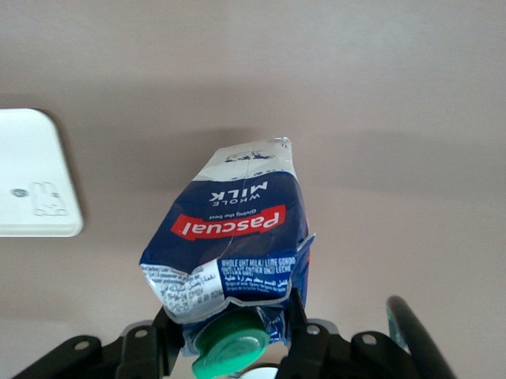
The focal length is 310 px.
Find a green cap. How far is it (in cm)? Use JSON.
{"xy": [234, 339], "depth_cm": 12.7}
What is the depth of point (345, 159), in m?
0.456
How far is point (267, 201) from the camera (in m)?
0.166
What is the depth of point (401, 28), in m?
0.385
